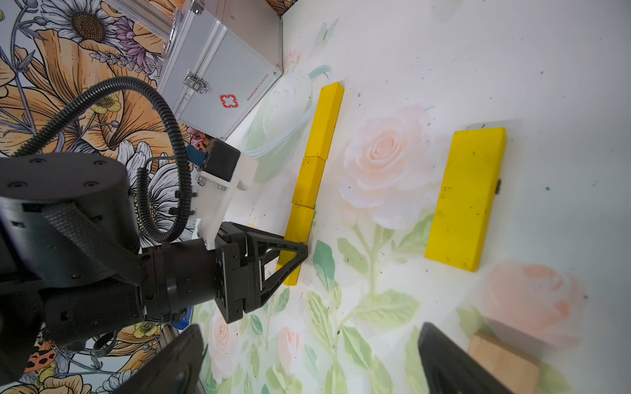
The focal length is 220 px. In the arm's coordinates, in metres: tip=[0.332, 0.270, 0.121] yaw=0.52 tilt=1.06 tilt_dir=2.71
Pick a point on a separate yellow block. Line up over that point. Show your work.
Separate yellow block: pixel (310, 177)
Going straight down, the gripper lands at: (419, 312)
Gap right in the picture ≈ -0.110 m
Gap up in the picture ≈ 0.140 m
Picture right, in the arm's axes = (cos(yaw), sin(yaw)) = (cos(0.52), sin(0.52)) = (0.868, 0.497)
Picture up, in the arm's axes = (-sin(yaw), cos(yaw)) = (-0.497, 0.868)
Move = gap right × picture right + gap up × picture up = -0.110 × (0.868, 0.497) + 0.140 × (-0.497, 0.868) = (-0.165, 0.067) m
Goal = tip + move = (0.332, 0.270) + (-0.165, 0.067) = (0.167, 0.337) m
Distance to move = √((-0.165)² + 0.067²) = 0.178 m
Lined up before the move (within 0.02 m)? 0.178 ≥ 0.02, so no
